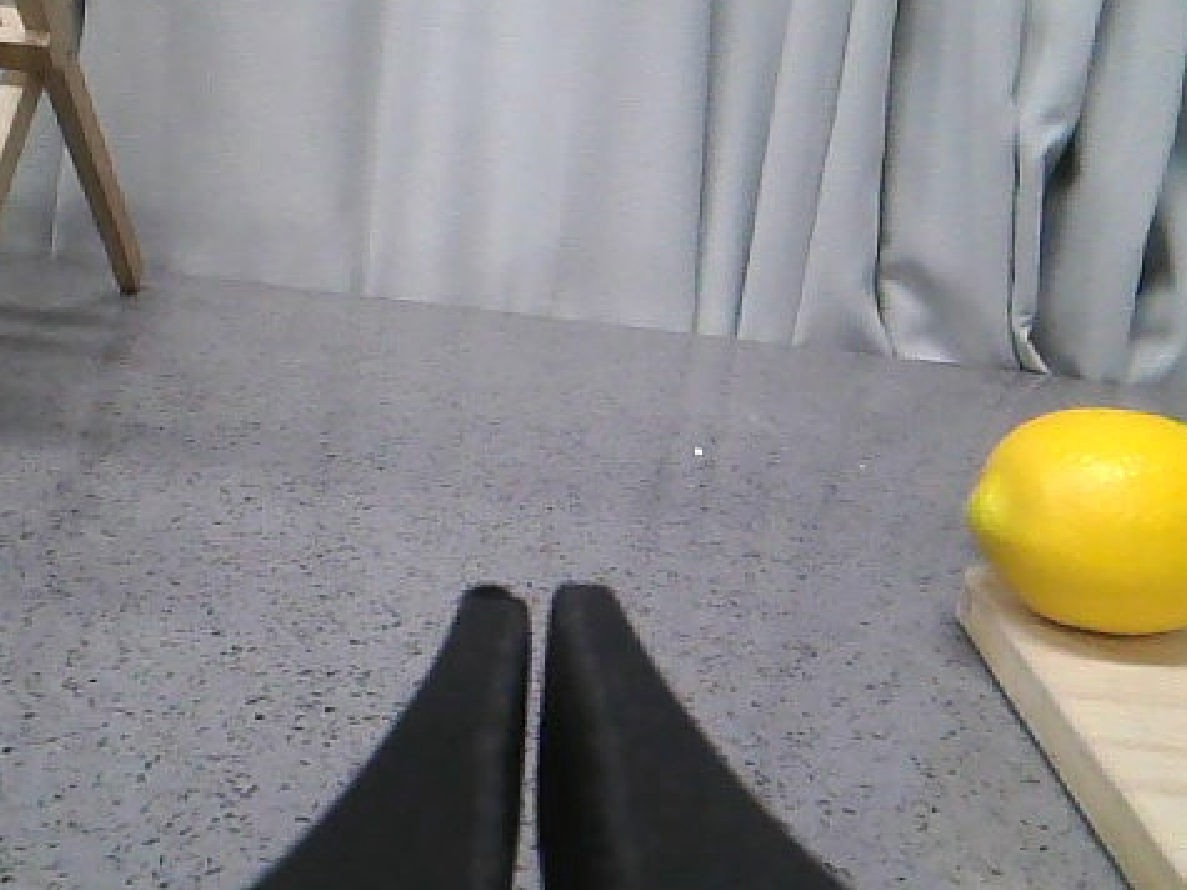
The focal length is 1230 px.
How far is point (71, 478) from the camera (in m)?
0.431
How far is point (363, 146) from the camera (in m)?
0.712
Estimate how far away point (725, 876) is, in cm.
7.1
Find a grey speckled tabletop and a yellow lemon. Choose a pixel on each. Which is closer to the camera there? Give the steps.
Grey speckled tabletop: at (368, 498), depth ≈ 44.3 cm
Yellow lemon: at (1120, 518), depth ≈ 33.1 cm
Compare the depths: 33.1 < 44.3
Answer: yellow lemon
